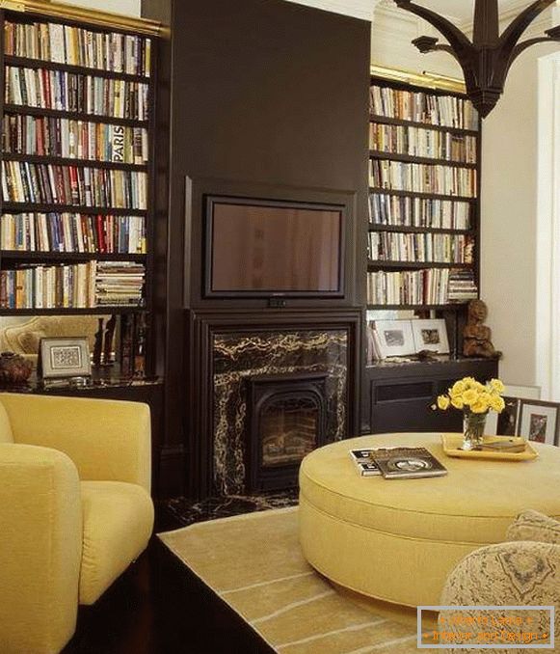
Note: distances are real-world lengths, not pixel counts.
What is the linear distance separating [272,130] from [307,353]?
132 cm

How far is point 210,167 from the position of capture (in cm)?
395

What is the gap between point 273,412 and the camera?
4.20 meters

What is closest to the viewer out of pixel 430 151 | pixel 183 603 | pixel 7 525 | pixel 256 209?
pixel 7 525

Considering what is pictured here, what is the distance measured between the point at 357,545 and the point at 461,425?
2879 mm

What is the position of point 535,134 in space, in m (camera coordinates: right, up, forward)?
(1.74, 1.31, 4.85)

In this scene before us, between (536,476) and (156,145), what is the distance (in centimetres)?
266

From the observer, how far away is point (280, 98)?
4.15m

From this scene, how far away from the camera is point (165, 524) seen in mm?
3426

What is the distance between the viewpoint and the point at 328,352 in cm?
432

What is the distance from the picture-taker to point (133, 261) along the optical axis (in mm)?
4066

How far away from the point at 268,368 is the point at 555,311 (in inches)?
84.8

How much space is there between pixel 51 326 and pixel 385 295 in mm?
2202

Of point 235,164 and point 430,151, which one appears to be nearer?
point 235,164

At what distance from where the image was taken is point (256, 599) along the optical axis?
2.49 meters

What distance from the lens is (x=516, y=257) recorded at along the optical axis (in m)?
5.01

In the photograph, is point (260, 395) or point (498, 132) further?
point (498, 132)

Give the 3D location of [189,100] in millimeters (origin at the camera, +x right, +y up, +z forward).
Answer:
(-492, 1227, 3877)

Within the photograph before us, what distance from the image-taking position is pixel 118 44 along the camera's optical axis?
154 inches

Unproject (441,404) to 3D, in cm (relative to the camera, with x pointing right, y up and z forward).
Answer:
(67, -32, 294)

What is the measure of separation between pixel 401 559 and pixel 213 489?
1840 mm

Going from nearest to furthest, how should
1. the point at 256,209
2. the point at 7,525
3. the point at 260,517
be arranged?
the point at 7,525
the point at 260,517
the point at 256,209

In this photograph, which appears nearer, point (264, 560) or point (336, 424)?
point (264, 560)
